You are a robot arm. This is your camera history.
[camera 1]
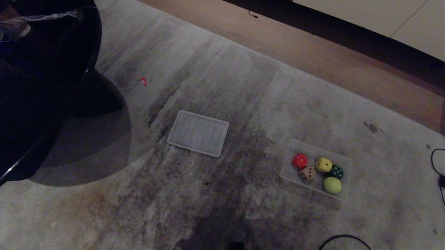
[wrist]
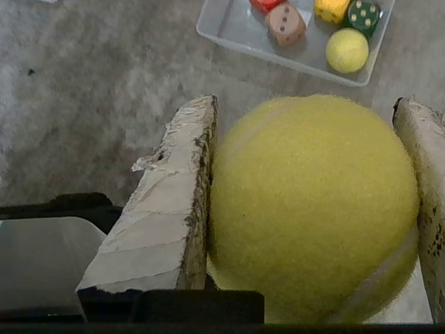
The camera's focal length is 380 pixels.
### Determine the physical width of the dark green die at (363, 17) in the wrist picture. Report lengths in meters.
0.049 meters

